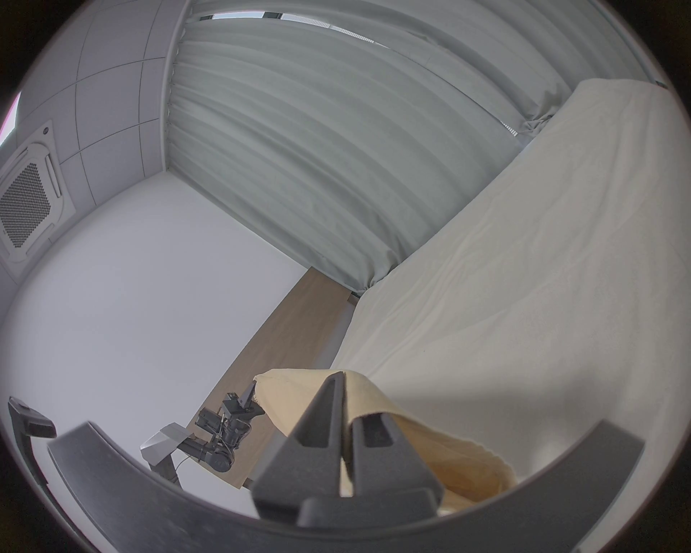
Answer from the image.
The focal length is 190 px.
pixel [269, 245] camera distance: 60.0 inches
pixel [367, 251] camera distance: 49.3 inches
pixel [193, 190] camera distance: 56.2 inches
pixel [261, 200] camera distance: 50.1 inches
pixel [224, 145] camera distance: 41.2 inches
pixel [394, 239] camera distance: 44.4 inches
